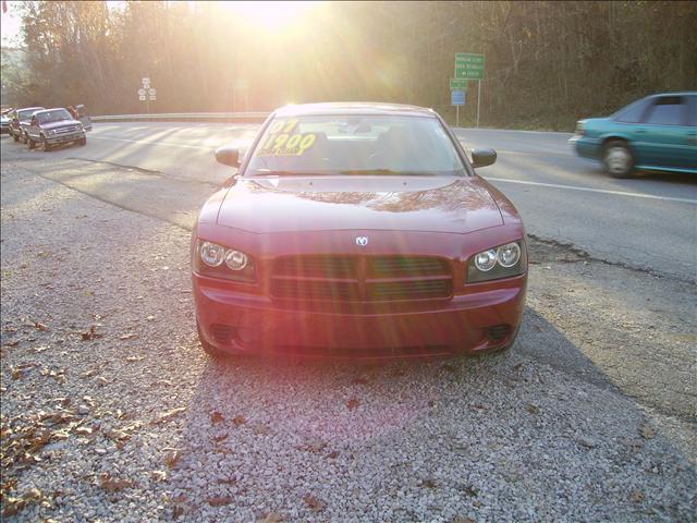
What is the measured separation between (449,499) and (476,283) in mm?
1137

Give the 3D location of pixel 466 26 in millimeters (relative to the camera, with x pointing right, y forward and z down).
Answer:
(7129, 36031, -14159)

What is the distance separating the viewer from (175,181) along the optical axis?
1211 centimetres

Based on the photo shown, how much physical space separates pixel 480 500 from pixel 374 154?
112 inches

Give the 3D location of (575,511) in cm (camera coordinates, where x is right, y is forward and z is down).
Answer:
(90, 237, 99)

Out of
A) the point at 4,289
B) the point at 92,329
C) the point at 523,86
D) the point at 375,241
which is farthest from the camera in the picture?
the point at 523,86

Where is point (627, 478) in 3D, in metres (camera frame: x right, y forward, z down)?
(1.20, 2.57, 0.93)

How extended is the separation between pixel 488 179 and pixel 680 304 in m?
7.18

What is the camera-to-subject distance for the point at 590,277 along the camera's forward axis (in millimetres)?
5355

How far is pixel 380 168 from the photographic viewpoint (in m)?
4.42

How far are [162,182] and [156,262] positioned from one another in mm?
6397

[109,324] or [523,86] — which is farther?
[523,86]

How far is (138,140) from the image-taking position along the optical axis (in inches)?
969

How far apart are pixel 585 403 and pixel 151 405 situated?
2.33 metres

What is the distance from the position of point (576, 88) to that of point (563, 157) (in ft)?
56.7

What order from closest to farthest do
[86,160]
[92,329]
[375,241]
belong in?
[375,241]
[92,329]
[86,160]

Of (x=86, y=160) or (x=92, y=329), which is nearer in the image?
(x=92, y=329)

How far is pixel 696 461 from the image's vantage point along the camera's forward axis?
8.75ft

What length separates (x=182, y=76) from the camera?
204 feet

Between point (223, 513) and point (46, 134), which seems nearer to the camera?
point (223, 513)

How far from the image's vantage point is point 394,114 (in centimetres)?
504

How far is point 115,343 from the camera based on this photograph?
4133mm

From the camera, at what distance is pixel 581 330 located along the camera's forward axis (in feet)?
13.5
